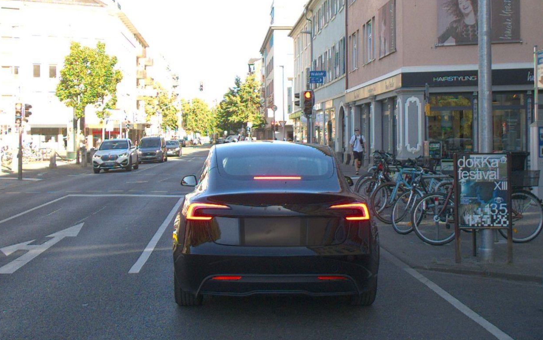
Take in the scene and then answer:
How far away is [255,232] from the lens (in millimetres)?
5711

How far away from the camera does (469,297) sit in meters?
6.91

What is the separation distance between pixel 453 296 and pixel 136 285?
3.19m

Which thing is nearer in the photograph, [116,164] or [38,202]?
[38,202]

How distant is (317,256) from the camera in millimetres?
5746

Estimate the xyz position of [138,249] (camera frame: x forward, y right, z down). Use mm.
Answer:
(9783, -1832, 1039)

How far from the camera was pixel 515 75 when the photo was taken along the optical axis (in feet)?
85.9

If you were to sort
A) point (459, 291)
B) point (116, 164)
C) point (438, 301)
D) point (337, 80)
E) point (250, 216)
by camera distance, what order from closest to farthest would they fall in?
point (250, 216)
point (438, 301)
point (459, 291)
point (116, 164)
point (337, 80)

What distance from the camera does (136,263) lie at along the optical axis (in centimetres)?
861

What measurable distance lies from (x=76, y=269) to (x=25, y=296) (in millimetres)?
1435

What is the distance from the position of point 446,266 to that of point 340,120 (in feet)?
115

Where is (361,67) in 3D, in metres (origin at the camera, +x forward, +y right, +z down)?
(35.85, 4.53, -4.93)

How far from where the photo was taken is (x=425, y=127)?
27.3 m

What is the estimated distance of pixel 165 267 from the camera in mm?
8514

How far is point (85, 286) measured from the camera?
7321 mm

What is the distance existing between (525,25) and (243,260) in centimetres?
2320

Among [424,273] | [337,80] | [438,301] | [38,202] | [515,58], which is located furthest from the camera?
[337,80]

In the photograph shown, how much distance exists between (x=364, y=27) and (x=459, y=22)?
8788 mm

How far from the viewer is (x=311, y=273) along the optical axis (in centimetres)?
569

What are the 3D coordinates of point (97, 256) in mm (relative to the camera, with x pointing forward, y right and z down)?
(9216, -2260, 1065)

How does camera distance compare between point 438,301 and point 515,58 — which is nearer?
point 438,301

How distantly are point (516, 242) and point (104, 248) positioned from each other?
573 centimetres

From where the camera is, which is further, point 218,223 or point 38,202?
point 38,202
